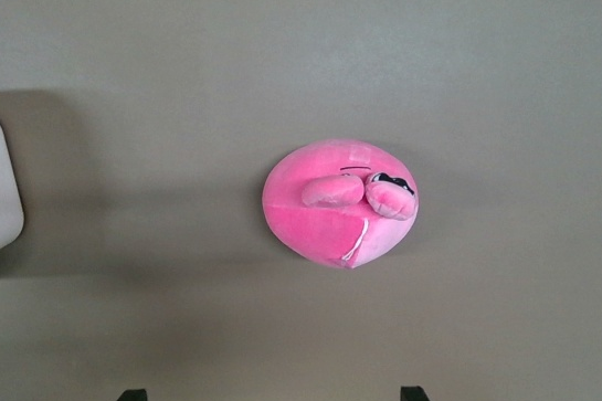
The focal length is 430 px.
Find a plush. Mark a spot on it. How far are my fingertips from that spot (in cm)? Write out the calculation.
Where the fingertips would meet: at (274, 396), depth ≈ 16.4 cm
Plush: at (338, 199), depth ≈ 40.5 cm
Ahead = object depth - fingertip depth = 40.5 - 16.4 = 24.1 cm
Right of the fingertips ≈ 4.4 cm
Down from the fingertips ≈ -9.8 cm
Straight-line distance = sqrt(ahead^2 + right^2 + down^2) = sqrt(24.1^2 + 4.4^2 + (-9.8)^2) = 26.4 cm
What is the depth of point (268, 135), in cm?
57.1
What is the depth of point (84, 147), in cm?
57.4
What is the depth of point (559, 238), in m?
0.611
